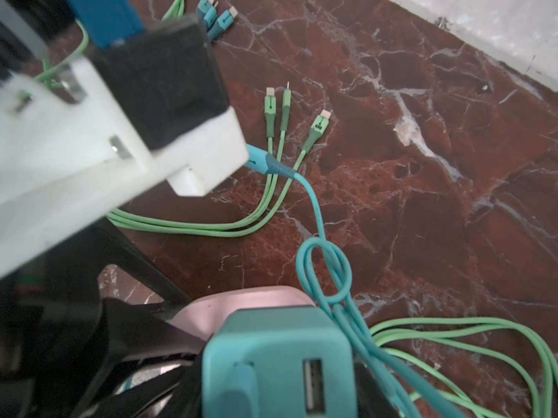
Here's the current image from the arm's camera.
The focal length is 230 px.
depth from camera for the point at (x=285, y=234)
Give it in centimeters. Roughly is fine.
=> About 18 cm from the camera.
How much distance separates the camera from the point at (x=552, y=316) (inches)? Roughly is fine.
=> 7 in or so.
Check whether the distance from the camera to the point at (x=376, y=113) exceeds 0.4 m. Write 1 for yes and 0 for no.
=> 0
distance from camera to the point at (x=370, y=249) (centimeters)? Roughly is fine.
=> Around 18 cm.
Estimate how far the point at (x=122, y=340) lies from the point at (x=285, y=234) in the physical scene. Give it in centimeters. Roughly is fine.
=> 12 cm
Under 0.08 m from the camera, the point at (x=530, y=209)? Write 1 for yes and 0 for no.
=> 0
